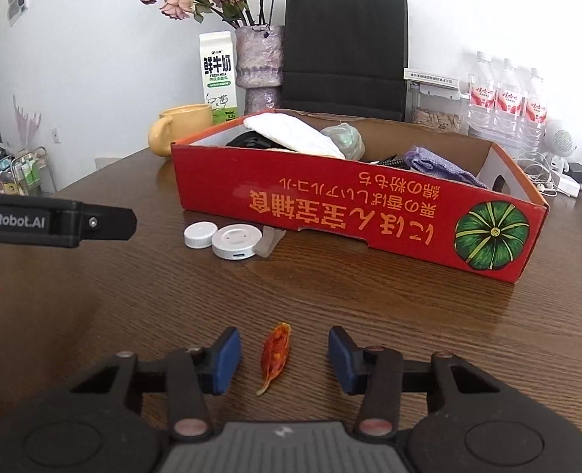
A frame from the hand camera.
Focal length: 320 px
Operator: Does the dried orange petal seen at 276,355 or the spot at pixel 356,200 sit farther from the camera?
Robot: The spot at pixel 356,200
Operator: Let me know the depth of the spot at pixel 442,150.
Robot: 15.3 inches
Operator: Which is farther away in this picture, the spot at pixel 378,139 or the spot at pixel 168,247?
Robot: The spot at pixel 378,139
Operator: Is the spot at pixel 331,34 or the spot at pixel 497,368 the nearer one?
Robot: The spot at pixel 497,368
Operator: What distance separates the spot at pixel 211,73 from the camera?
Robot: 24.1 inches
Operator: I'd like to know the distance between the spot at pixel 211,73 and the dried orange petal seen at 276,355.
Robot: 25.4 inches
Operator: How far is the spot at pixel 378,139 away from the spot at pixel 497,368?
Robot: 13.6 inches
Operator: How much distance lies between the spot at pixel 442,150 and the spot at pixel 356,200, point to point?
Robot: 9.4 inches
